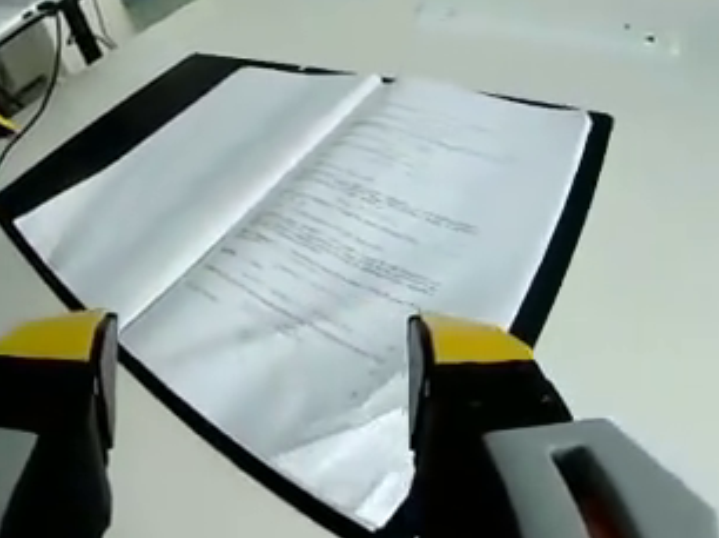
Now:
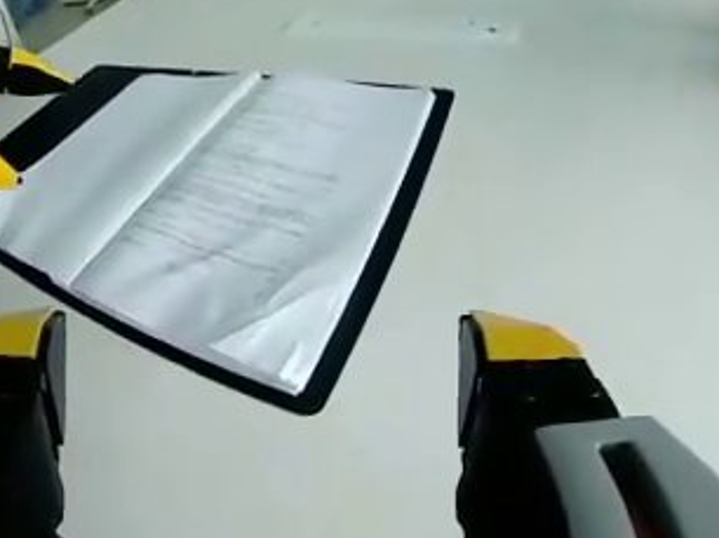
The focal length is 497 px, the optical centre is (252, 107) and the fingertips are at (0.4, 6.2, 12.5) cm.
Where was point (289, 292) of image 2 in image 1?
[389, 396]
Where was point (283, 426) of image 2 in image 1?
out of view
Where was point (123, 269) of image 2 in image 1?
[185, 327]
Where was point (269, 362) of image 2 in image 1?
[348, 491]
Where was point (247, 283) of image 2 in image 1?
[341, 373]
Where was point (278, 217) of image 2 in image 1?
[391, 279]
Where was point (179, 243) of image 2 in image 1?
[260, 302]
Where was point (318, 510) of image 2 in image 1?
out of view
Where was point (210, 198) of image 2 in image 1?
[306, 243]
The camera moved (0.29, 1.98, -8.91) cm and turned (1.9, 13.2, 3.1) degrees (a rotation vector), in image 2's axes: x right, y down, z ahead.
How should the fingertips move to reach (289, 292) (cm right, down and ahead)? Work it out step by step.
Same point in image 1: (389, 396)
Lens distortion: too large to triangulate
Estimated depth ≈ 28.0 cm
Right of the camera ≈ 2.2 cm
Down from the camera ≈ 11.0 cm
Offset = (right, down, depth) - fingertips = (2.2, 11.0, 28.0) - (0.4, 6.2, 12.5) = (1.8, 4.8, 15.5) cm
Between the fingers? no
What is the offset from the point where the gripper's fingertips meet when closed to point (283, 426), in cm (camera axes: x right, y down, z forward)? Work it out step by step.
Same point in image 1: out of view, so can't triangulate
Estimated depth ≈ 21.8 cm
Right of the camera ≈ 1.6 cm
Down from the camera ≈ 16.5 cm
Offset = (right, down, depth) - fingertips = (1.6, 16.5, 21.8) - (0.4, 6.2, 12.5) = (1.2, 10.3, 9.3) cm
Between the fingers? no
